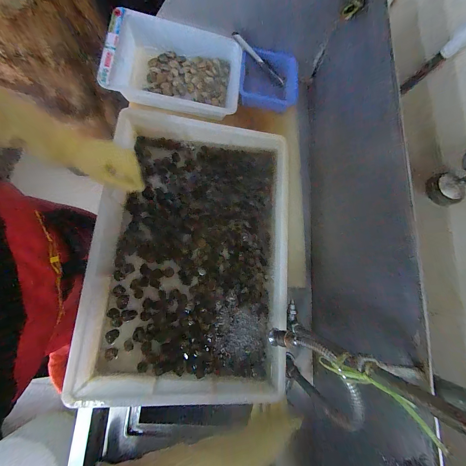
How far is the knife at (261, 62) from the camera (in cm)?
65.2
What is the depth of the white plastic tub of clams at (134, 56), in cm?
59.0
